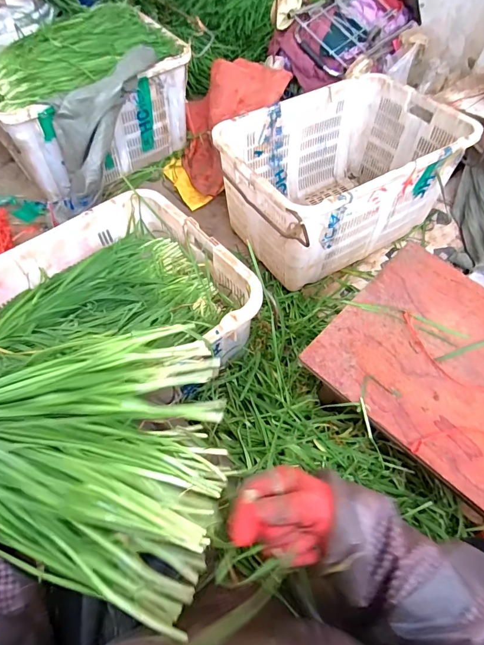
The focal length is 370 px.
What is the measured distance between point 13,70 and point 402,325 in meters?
1.296

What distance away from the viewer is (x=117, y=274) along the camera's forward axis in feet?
2.651

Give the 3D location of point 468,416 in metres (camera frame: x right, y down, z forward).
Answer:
(0.373, 0.155, 0.603)

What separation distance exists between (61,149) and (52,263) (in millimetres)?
524

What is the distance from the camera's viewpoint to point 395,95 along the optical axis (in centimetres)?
129.5

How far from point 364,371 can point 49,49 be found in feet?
4.359

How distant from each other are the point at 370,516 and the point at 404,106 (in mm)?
1398

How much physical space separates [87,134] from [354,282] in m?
0.945

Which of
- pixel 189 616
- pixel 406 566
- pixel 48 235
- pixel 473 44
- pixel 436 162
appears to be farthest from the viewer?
pixel 473 44

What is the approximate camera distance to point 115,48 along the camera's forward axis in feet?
3.918

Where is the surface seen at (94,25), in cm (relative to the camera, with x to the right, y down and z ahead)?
(-49.9, -100.3, 126.3)

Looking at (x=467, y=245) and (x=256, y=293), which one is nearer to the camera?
(x=256, y=293)

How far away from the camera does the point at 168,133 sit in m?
1.471

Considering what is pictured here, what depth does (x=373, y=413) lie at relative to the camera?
595 millimetres

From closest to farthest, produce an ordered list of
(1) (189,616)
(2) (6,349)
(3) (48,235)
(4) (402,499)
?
(1) (189,616), (4) (402,499), (2) (6,349), (3) (48,235)

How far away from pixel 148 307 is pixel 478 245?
1.134 metres

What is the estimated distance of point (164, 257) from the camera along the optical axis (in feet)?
2.883

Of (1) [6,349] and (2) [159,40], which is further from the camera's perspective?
(2) [159,40]

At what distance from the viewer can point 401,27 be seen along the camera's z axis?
63.49 inches

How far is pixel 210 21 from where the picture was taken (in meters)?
1.896

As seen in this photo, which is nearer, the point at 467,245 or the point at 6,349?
the point at 6,349

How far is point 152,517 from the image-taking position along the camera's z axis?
29.7cm

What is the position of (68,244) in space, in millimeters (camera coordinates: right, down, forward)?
(-408, -184, 872)
